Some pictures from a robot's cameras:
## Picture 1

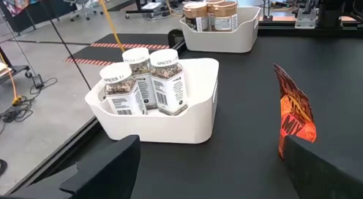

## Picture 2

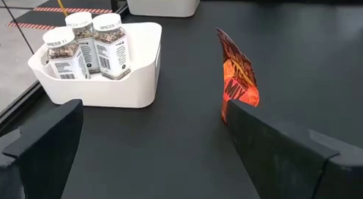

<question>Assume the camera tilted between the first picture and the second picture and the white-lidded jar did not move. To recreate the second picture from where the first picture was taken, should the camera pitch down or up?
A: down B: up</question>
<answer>A</answer>
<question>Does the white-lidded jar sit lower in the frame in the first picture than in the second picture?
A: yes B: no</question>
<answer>A</answer>
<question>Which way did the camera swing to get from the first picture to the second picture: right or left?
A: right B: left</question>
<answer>A</answer>
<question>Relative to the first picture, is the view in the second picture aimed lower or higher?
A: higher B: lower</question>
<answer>B</answer>
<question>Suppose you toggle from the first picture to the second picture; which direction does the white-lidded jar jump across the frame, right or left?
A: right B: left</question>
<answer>B</answer>
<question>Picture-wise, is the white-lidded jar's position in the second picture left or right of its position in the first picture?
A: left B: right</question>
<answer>A</answer>
